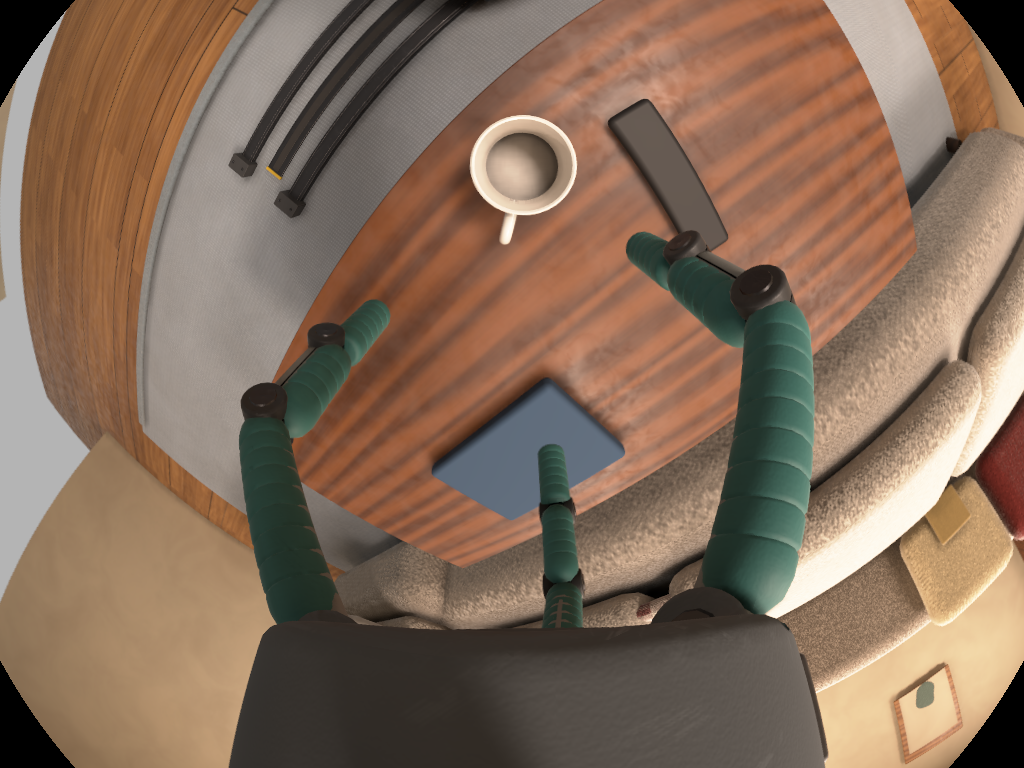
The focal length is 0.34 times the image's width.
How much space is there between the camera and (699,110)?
276mm

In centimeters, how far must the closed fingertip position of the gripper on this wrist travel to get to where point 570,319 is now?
28.9

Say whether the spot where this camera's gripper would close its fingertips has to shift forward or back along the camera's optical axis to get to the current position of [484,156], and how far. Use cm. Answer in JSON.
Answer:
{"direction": "forward", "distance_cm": 13.5}

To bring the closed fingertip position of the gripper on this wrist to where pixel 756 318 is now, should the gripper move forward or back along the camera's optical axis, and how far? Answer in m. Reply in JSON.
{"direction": "back", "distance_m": 0.107}

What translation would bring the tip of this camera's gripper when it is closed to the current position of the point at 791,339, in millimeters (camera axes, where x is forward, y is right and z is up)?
(-115, 48, -9)

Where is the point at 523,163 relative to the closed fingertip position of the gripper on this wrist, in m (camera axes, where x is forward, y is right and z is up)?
(0.160, 0.007, 0.220)

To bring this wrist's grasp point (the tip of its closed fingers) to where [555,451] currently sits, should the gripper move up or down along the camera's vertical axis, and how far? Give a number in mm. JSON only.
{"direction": "down", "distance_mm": 56}

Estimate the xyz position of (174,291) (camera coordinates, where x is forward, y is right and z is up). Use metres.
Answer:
(0.779, -1.163, 0.319)

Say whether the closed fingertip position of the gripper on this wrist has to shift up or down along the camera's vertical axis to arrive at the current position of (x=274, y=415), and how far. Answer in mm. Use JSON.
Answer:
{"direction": "down", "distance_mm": 26}

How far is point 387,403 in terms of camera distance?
521 mm

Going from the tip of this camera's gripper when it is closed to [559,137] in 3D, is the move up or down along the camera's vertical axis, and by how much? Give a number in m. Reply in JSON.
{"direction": "up", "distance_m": 0.195}

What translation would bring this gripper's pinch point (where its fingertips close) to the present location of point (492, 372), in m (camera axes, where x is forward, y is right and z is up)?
(0.321, -0.032, -0.001)

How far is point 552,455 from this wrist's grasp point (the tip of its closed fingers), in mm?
65

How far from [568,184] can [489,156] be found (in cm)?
11.9

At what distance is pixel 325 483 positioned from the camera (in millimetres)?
649

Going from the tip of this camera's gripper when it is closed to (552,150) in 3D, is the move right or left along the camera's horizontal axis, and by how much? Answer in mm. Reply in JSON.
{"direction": "right", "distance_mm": 38}

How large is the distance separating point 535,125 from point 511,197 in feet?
0.330

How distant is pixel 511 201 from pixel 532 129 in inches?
3.15

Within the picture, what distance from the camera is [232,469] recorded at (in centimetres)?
129.0

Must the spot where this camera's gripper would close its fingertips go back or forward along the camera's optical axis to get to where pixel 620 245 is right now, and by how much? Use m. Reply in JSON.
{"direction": "forward", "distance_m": 0.215}
